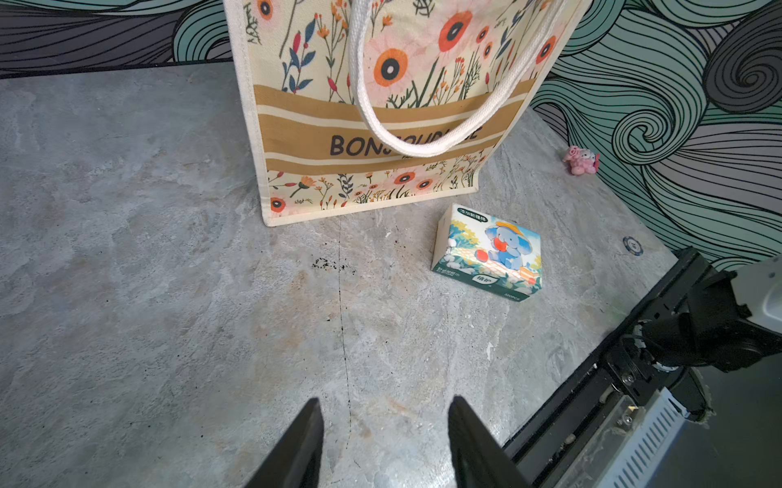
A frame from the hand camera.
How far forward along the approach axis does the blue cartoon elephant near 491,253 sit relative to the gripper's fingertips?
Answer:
roughly 26.4 cm
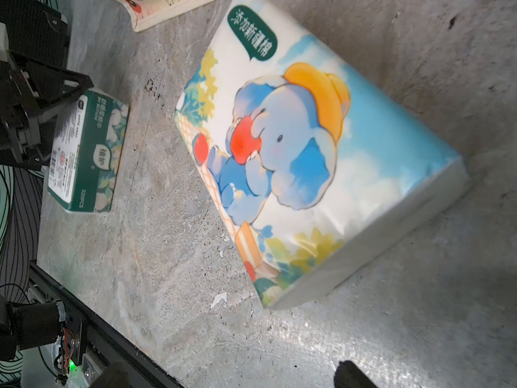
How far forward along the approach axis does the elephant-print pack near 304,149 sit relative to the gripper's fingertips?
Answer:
roughly 5.3 cm
